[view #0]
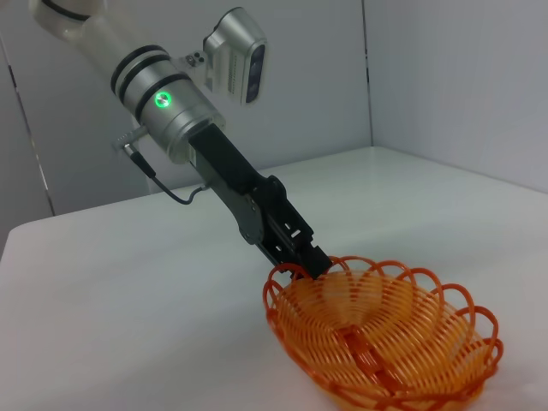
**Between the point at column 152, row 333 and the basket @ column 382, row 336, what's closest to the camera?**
The nearer one is the basket @ column 382, row 336.

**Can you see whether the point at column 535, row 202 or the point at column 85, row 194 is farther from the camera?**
The point at column 85, row 194 lies farther out.

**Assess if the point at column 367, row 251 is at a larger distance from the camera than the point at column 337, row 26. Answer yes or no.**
no

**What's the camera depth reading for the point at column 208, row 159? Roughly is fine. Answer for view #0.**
The point at column 208, row 159 sits about 0.37 m away.

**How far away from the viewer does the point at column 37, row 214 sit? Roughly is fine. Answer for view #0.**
About 1.16 m from the camera.

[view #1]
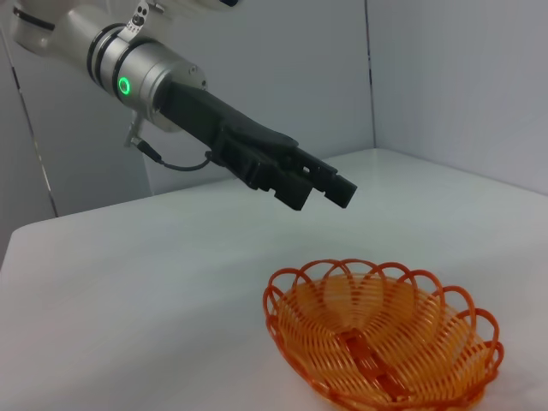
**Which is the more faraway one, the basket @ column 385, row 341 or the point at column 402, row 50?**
Farther: the point at column 402, row 50

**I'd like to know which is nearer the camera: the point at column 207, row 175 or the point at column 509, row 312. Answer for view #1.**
The point at column 509, row 312 sits closer.

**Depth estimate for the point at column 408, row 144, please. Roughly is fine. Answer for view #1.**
Roughly 0.82 m.

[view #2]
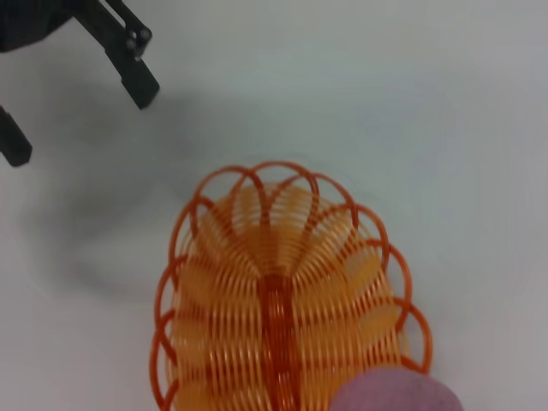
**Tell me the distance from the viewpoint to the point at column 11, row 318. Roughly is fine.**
Looks like 0.26 m.

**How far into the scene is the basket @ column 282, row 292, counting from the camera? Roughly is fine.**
0.28 m or so.

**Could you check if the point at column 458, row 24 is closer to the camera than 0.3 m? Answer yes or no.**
no

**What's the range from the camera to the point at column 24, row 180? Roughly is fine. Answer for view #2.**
Maybe 0.30 m.

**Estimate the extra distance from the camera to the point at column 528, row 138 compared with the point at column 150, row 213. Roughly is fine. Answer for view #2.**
by 0.08 m

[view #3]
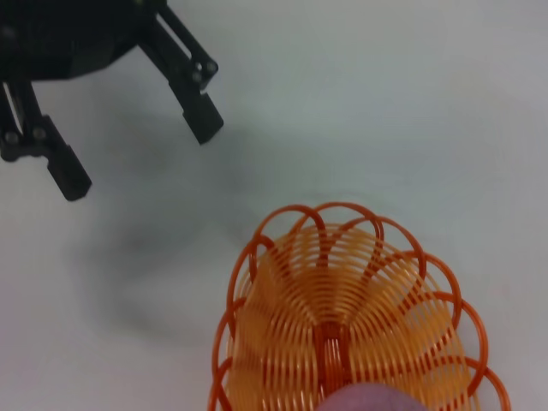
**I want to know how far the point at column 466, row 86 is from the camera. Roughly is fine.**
0.38 m.

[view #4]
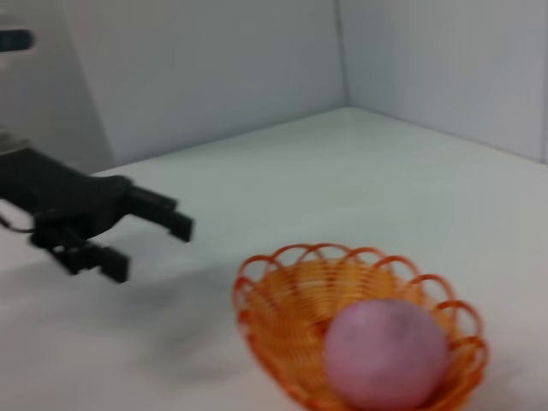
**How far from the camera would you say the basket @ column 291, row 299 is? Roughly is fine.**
0.36 m or so.

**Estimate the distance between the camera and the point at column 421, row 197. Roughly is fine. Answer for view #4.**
Maybe 0.52 m.

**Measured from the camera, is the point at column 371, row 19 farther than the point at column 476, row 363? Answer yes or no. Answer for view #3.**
yes

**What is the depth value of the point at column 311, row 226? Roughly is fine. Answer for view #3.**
That's 0.27 m.

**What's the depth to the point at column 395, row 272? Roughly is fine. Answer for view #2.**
The point at column 395, row 272 sits about 0.30 m away.

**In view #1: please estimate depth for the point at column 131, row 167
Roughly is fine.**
About 1.17 m from the camera.

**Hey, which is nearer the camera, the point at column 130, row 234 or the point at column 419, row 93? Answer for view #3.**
The point at column 130, row 234 is closer.

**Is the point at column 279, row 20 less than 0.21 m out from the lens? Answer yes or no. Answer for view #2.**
no

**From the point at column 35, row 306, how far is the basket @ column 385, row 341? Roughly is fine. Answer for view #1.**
Close to 0.33 m.

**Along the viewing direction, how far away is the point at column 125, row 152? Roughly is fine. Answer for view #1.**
Somewhere near 1.15 m.

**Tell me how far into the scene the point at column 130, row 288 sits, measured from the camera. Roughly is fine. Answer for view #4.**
I'd say 0.44 m.

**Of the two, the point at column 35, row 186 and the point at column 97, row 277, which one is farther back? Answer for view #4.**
Farther: the point at column 97, row 277

